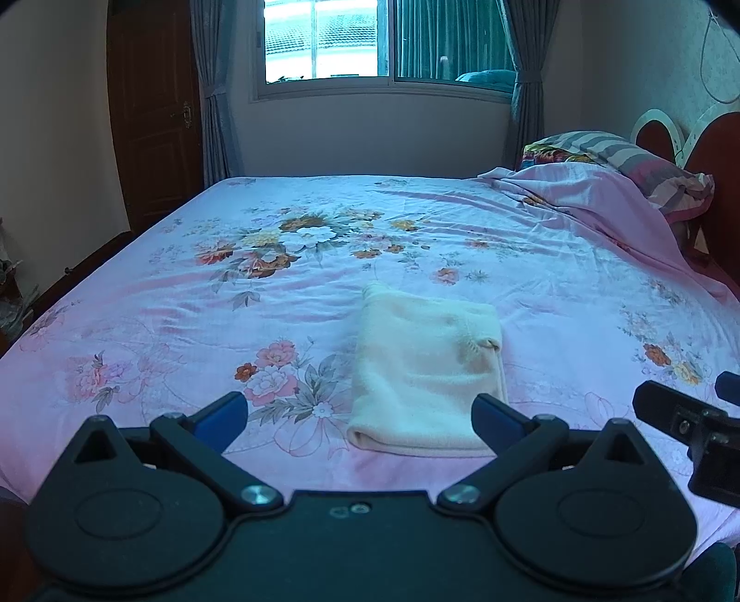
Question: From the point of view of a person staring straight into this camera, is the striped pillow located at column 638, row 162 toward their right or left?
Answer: left

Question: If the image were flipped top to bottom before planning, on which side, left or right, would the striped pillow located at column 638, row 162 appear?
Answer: right

